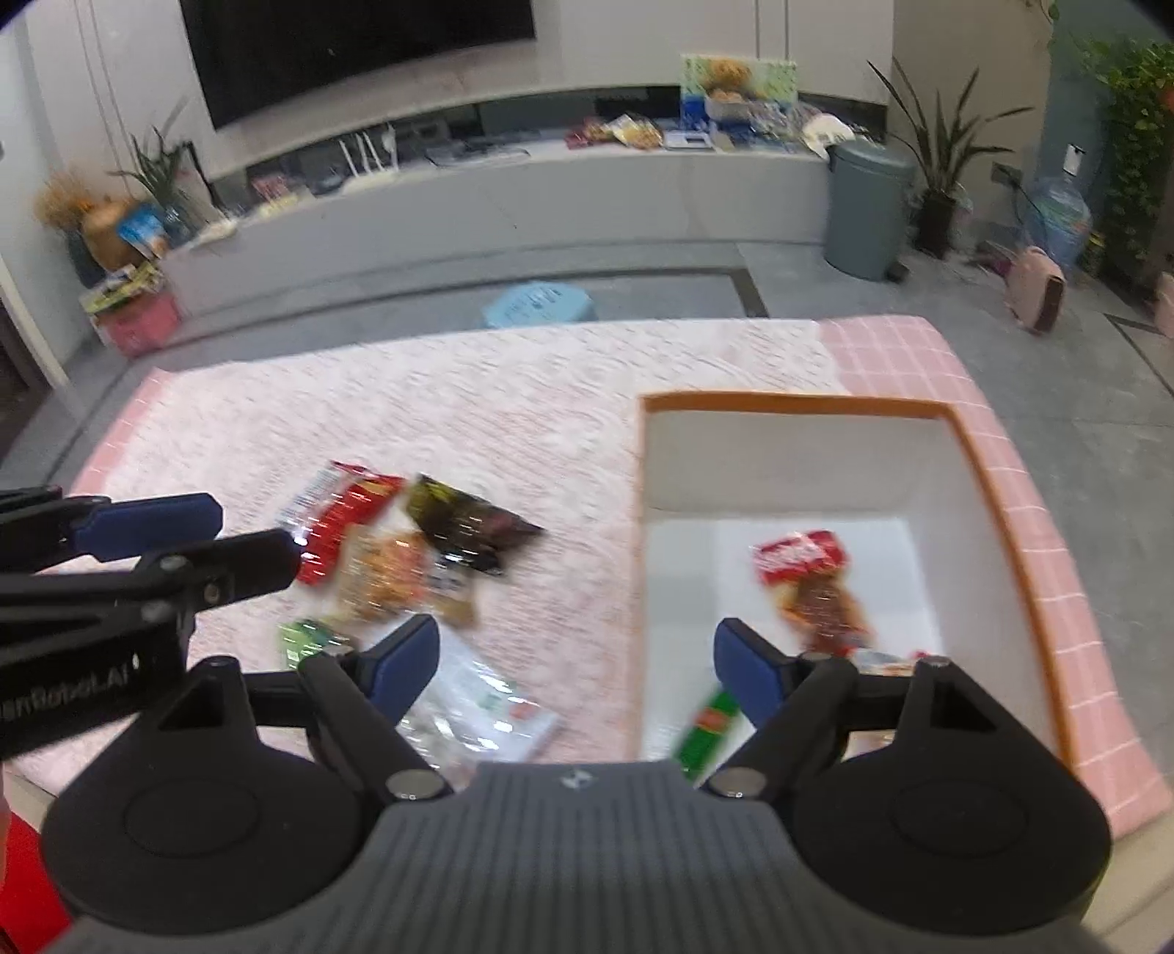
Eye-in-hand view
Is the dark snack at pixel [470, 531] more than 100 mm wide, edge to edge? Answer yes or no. no
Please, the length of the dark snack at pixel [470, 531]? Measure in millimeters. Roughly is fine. 81 mm
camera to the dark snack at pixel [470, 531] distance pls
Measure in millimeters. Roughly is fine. 390 mm
